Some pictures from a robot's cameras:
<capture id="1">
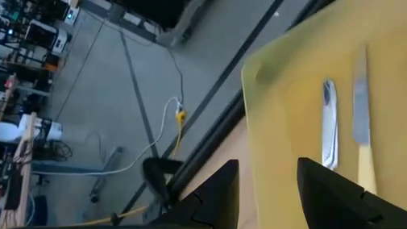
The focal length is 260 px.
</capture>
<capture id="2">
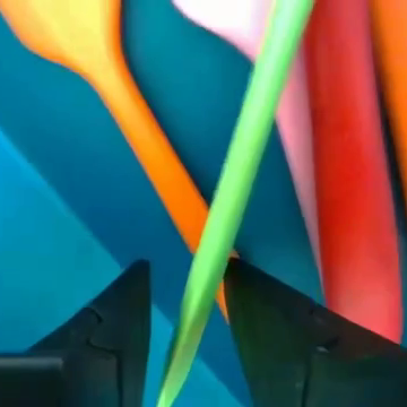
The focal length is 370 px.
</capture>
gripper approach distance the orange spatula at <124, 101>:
1.8 centimetres
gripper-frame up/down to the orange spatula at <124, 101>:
up 4.7 centimetres
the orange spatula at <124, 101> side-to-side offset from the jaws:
left 1.8 centimetres
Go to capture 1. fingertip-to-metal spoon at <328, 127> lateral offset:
right 8.1 centimetres
